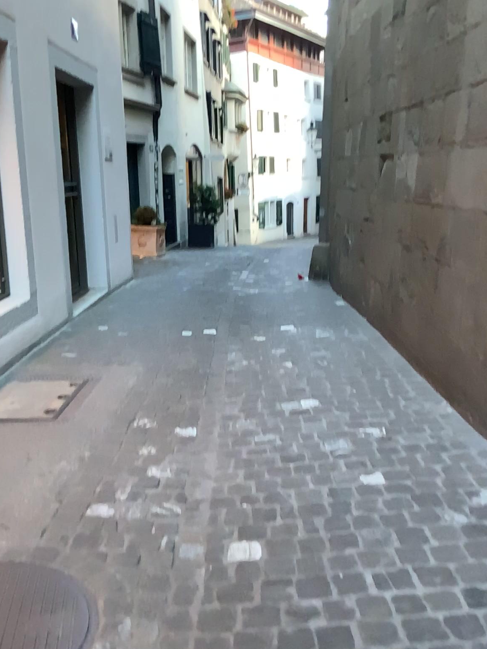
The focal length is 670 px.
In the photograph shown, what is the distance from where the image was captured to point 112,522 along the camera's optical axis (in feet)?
7.97

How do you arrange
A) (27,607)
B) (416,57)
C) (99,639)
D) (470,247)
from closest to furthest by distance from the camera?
(99,639)
(27,607)
(470,247)
(416,57)

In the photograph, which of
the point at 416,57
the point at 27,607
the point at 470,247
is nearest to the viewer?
the point at 27,607

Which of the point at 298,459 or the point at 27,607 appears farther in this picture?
the point at 298,459

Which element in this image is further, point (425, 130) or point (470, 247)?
point (425, 130)

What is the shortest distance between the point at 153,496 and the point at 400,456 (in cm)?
106

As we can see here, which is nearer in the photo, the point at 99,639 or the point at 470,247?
the point at 99,639

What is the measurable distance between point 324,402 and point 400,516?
1.30 metres

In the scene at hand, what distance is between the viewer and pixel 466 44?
322cm

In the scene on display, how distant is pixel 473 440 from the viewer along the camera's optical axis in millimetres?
3007

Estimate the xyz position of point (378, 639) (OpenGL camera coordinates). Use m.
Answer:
(0.35, -0.82, -1.78)

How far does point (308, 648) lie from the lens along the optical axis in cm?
177

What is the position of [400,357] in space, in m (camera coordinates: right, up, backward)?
(1.03, -0.22, -4.41)

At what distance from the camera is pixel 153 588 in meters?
2.05

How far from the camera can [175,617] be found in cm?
192

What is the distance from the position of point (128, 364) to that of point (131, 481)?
1746mm

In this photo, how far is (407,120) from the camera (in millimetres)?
4392

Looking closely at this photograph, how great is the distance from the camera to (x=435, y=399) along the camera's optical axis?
141 inches

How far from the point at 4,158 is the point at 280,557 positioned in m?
3.43

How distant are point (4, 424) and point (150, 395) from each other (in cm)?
81

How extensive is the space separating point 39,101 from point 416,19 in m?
2.65

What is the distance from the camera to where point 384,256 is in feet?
16.0

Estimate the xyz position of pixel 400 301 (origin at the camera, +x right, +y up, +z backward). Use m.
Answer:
(1.04, 0.16, -4.45)
